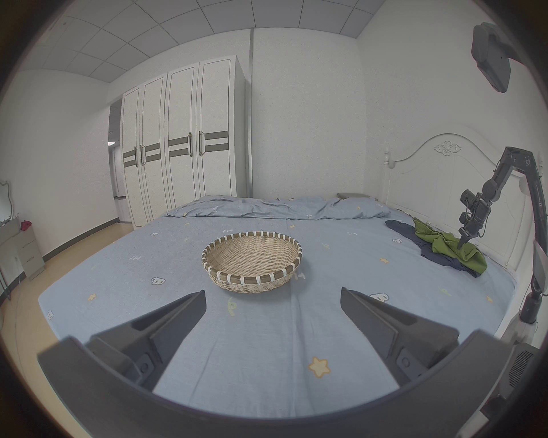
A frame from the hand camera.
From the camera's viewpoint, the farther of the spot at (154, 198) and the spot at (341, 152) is the spot at (341, 152).
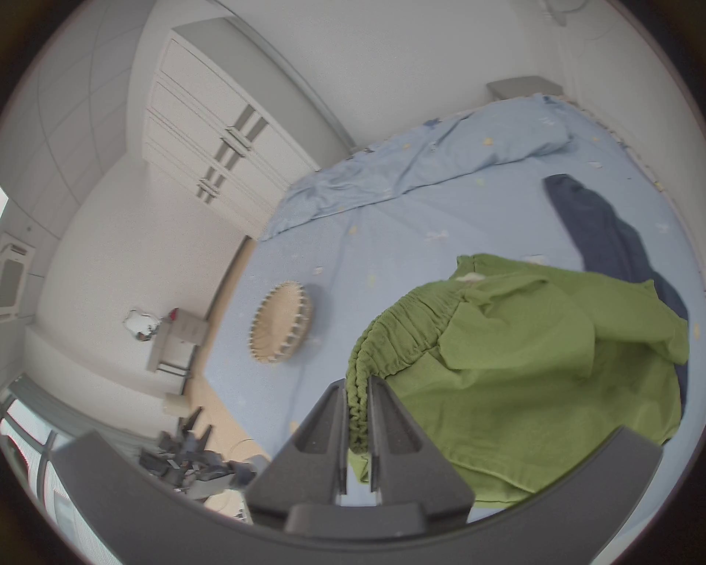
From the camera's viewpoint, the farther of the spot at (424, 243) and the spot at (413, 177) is the spot at (413, 177).
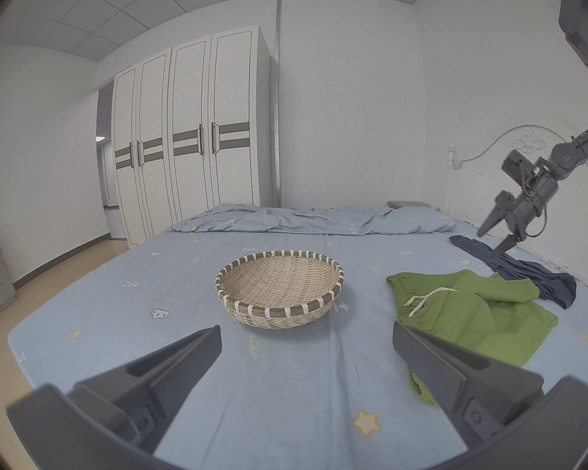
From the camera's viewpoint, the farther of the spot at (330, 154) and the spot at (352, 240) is the spot at (330, 154).
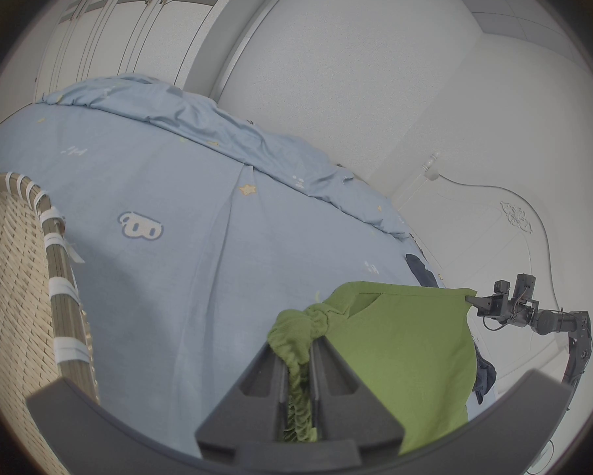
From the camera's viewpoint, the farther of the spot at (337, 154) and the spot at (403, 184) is the spot at (337, 154).
